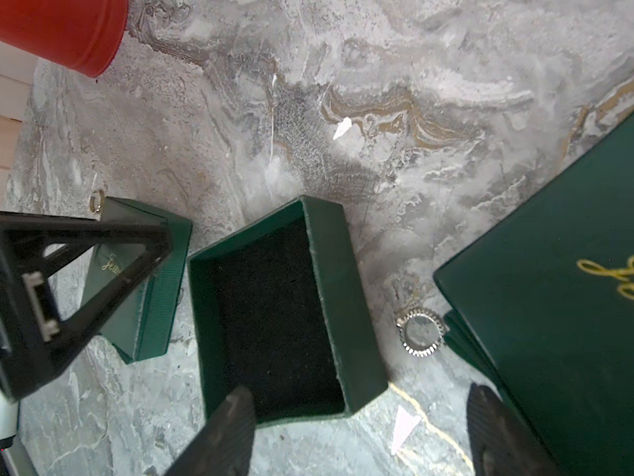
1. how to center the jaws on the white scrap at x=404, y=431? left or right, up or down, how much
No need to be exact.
2 cm to the right; 6 cm down.
